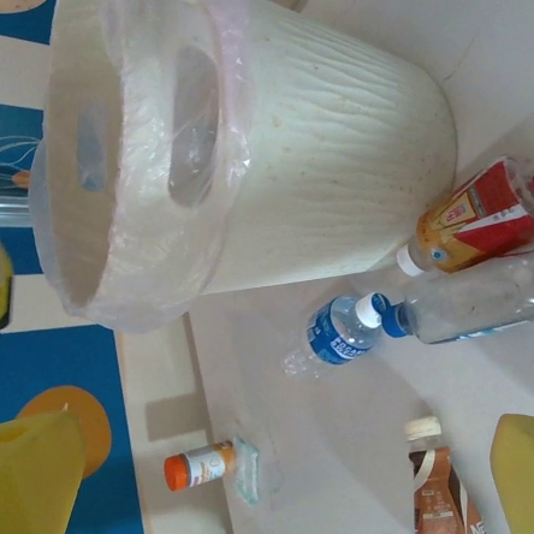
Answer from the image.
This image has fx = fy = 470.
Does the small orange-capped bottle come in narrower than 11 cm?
yep
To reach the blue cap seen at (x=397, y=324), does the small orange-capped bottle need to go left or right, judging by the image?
right
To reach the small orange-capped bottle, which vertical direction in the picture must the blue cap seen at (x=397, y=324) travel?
down
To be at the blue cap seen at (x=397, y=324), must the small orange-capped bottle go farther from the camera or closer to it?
closer
